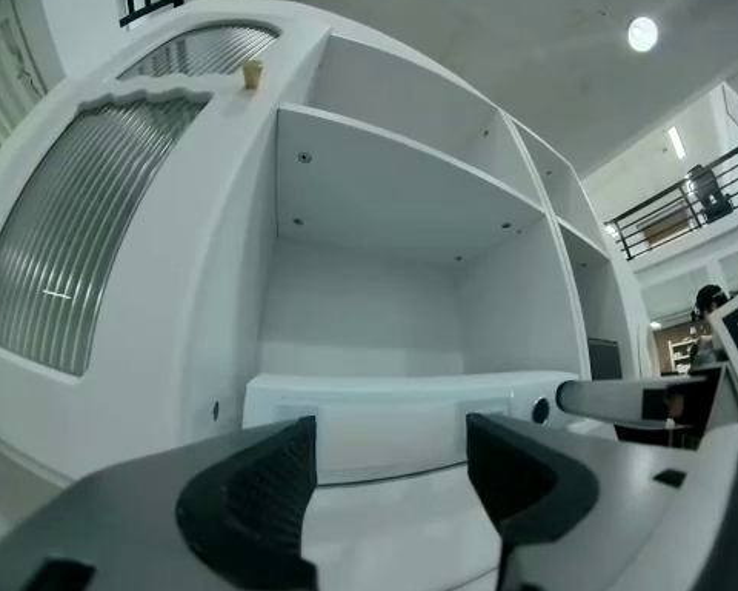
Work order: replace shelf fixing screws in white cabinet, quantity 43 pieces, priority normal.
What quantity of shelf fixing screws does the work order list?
The work order lists 43 pieces.
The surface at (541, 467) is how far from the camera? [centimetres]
4.1 centimeters
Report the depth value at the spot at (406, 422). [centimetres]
13.3 centimeters
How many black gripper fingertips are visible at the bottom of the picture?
Two
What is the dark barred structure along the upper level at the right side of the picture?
It is a balcony railing.
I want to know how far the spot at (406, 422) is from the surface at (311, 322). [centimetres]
27.9 centimeters
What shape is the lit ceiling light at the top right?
Round
